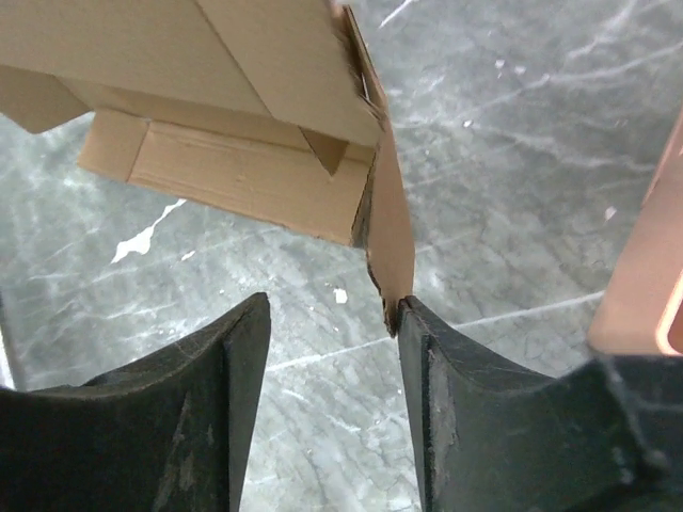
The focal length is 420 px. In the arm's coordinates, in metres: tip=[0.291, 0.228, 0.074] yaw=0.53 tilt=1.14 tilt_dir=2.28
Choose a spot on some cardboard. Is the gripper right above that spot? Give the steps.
Cardboard: at (242, 107)
Going straight down, the gripper lands at: (390, 313)
Offset right in the image ≈ -0.014 m
Offset up in the image ≈ 0.053 m
Image right, in the arm's axes = (cos(yaw), sin(yaw)) = (cos(0.53), sin(0.53)) = (0.863, 0.506)
Image up, in the arm's axes = (-sin(yaw), cos(yaw)) = (-0.506, 0.863)
Move = offset right · image right + offset up · image up = -0.014 · (0.863, 0.506) + 0.053 · (-0.506, 0.863) = (-0.039, 0.039) m
New position = tip + move = (0.291, 0.228) + (-0.039, 0.039) = (0.252, 0.267) m
Distance to move = √((-0.039)² + 0.039²) = 0.055 m
Lined up (within 0.02 m)? 0.055 ≥ 0.02, so no
